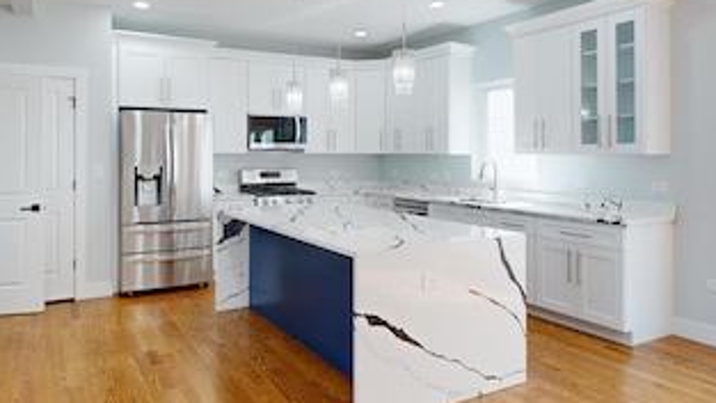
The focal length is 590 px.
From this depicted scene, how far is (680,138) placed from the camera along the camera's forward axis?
4.51 m

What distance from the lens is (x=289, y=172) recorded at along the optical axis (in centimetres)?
703

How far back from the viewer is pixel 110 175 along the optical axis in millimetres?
5548

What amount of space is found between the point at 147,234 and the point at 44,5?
2.29 metres

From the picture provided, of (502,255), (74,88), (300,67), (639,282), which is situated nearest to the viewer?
(502,255)

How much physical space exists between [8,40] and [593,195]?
17.4 ft

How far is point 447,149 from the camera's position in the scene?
6.33 m

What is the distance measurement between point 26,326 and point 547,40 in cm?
491

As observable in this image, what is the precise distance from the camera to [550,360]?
3972mm

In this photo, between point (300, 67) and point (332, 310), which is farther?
point (300, 67)

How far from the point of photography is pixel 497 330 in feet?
11.3

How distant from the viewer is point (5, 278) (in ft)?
15.9

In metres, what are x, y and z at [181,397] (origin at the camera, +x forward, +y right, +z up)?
(3.24, -1.00, -1.10)

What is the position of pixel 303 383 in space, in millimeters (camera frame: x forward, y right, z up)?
(3481, -342, -1081)

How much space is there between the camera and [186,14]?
5.70 meters

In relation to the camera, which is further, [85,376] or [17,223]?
[17,223]

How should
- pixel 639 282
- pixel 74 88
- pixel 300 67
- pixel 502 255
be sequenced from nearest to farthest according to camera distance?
1. pixel 502 255
2. pixel 639 282
3. pixel 74 88
4. pixel 300 67

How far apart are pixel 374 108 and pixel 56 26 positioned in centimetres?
357

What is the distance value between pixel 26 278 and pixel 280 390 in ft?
9.57

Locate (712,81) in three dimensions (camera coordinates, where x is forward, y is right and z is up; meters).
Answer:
(4.30, 2.49, 0.85)

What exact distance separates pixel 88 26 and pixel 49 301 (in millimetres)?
2589

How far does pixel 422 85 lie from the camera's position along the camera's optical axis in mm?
6590

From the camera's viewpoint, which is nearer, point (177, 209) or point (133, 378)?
point (133, 378)
